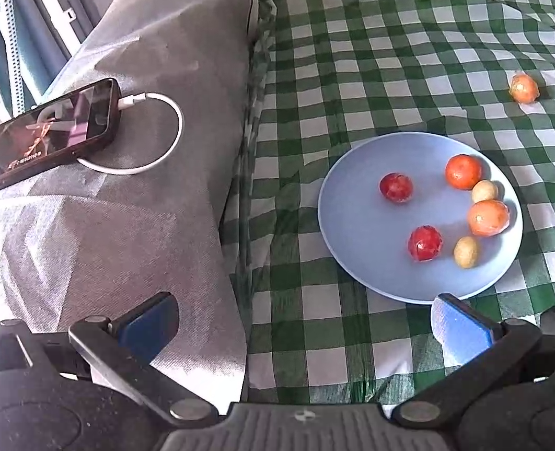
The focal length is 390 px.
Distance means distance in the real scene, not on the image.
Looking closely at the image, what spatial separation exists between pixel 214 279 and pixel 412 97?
0.354 metres

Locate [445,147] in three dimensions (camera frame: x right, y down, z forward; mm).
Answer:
(178, -82, 380)

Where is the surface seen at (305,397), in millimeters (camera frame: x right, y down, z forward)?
(21, 141, 295)

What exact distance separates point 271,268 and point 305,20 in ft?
1.466

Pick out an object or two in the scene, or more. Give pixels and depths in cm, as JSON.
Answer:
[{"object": "grey covered bolster", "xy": [152, 115], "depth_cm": 28.4}, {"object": "phone", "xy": [42, 136], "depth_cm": 26.1}]

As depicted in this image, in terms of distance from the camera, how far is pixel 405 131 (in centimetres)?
39.2

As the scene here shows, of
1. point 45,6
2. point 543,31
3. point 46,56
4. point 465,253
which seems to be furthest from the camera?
point 46,56

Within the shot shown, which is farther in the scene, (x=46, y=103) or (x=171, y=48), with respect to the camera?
(x=171, y=48)

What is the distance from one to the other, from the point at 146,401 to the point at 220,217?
0.295 metres

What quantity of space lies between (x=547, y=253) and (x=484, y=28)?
1.365 feet

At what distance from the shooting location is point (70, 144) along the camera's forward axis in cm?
25.0

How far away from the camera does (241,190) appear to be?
399mm

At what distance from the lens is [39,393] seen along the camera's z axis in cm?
5.9

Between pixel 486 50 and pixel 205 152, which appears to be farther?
pixel 486 50

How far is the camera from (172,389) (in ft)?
0.226

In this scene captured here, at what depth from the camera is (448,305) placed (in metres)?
0.120

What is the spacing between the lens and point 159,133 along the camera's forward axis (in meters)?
0.283

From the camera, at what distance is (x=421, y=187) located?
374mm
